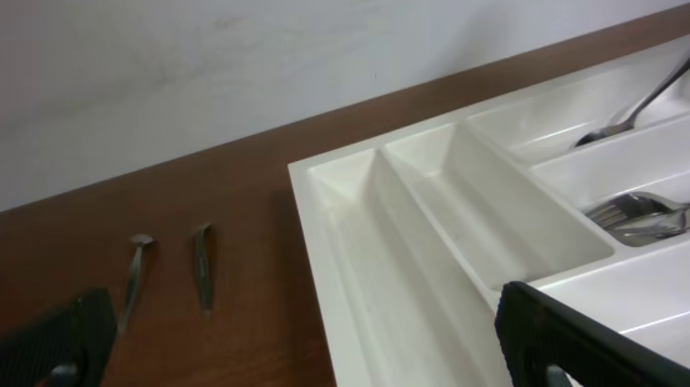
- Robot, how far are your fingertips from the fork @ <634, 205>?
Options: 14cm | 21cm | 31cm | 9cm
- 31cm
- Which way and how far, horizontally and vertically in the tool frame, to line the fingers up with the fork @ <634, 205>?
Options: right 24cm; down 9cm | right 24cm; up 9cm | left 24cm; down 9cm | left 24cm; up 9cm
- right 24cm; down 9cm
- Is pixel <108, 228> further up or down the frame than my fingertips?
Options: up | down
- up
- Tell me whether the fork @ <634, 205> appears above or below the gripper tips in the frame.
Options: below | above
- above
